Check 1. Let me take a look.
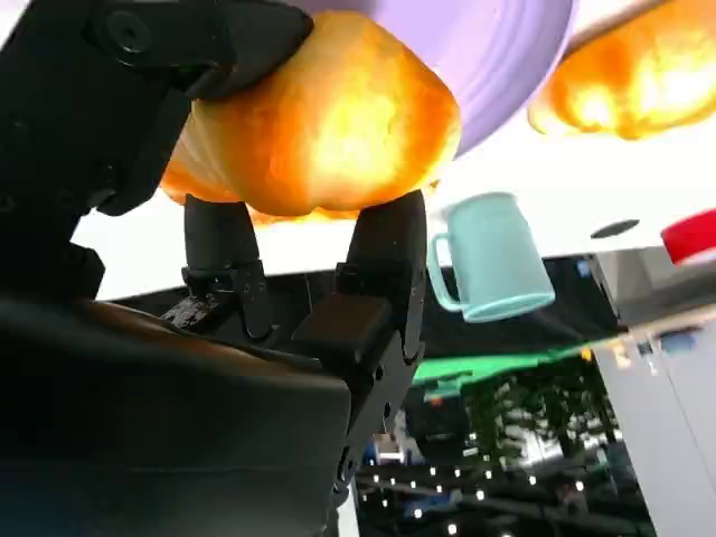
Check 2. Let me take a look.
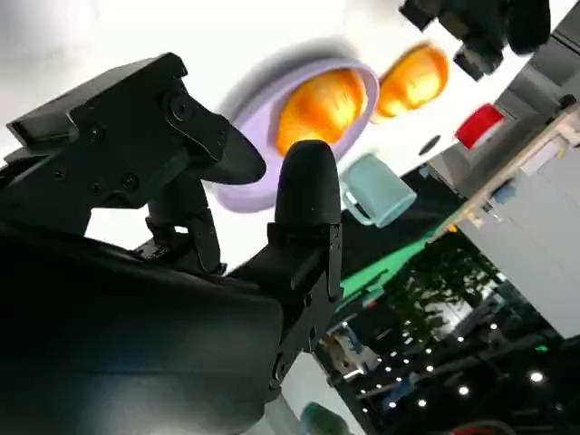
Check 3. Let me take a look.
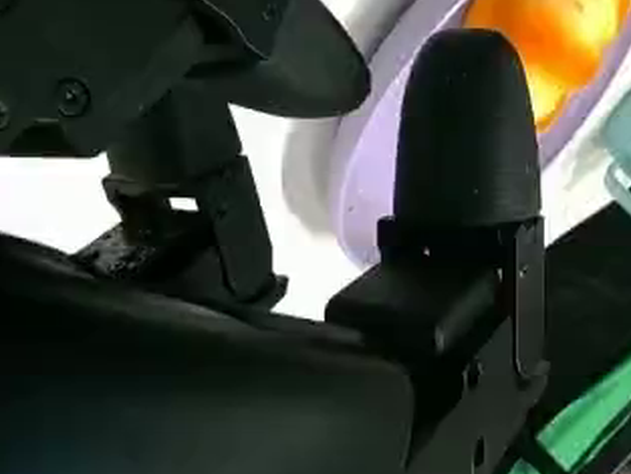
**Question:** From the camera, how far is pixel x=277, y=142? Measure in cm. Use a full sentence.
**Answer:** Pixel x=277, y=142 lies at roughly 29 centimetres from the camera.

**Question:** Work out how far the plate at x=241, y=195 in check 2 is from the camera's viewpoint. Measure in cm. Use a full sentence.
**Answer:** Along the camera's viewing axis, the plate at x=241, y=195 in check 2 is 38 centimetres out.

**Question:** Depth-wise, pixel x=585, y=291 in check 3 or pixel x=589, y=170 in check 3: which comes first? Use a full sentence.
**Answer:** Between pixel x=585, y=291 in check 3 and pixel x=589, y=170 in check 3, the one that comes first in depth is pixel x=589, y=170 in check 3.

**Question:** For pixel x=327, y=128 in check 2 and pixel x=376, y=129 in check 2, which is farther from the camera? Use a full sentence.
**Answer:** Comparing pixel x=327, y=128 in check 2 with pixel x=376, y=129 in check 2, the object at greater depth is pixel x=376, y=129 in check 2.

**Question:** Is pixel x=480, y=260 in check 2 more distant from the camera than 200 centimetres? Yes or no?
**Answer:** Yes

